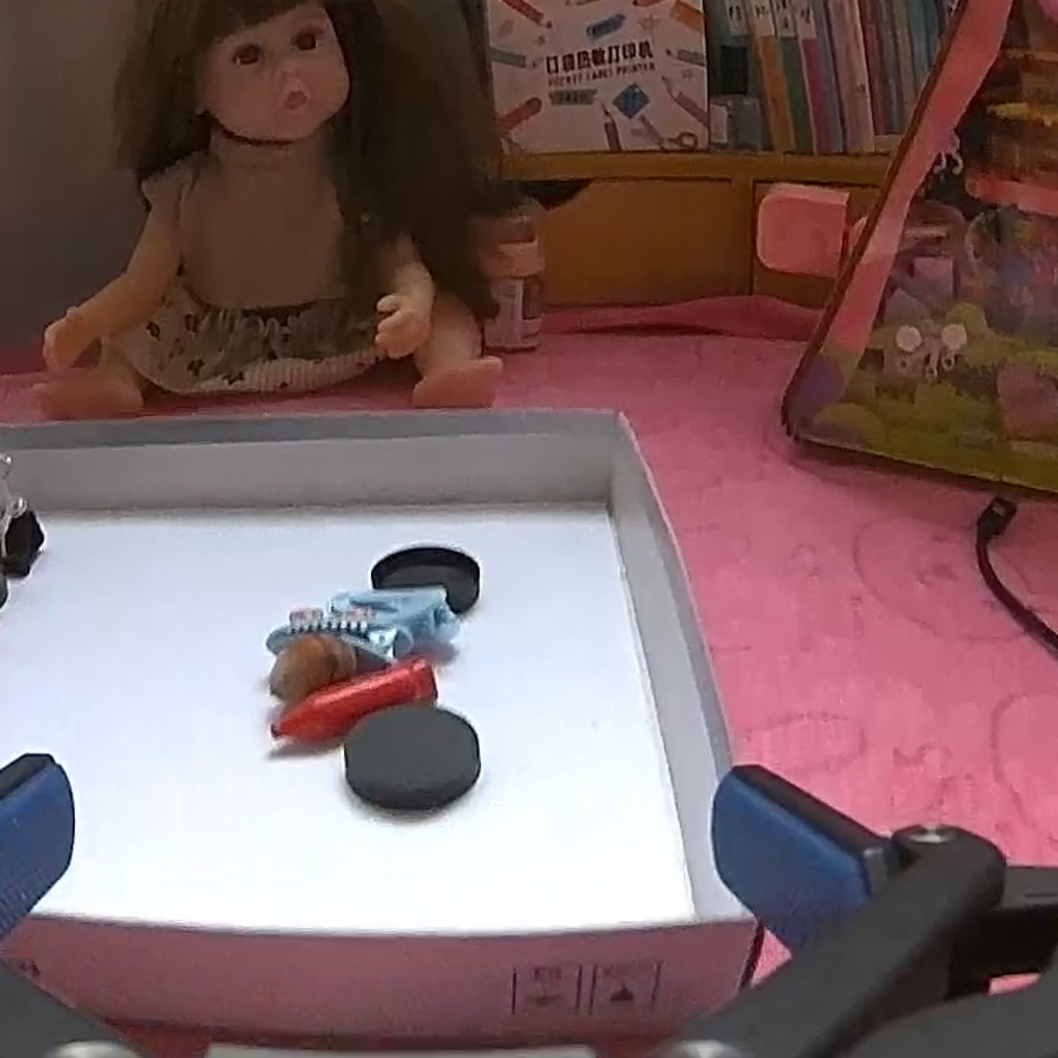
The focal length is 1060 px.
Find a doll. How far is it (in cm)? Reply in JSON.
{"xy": [309, 147], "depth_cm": 46.1}
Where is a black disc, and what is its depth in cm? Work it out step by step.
Pixel: (411, 759)
Edge pixels: (344, 765), (479, 750)
Size in the image = √((479 − 344)² + (765 − 750)²) = 136 px
True size ≈ 3.3 cm
Distance = focal length × true size / size in the image = 1060 × 3.3 / 136 = 25.7 cm
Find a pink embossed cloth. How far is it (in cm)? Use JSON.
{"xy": [873, 670], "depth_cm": 27.9}
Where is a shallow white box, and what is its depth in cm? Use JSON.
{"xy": [230, 886], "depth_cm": 22.5}
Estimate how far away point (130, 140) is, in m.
0.474
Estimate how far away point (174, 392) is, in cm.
49.1
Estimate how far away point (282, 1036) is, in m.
0.185
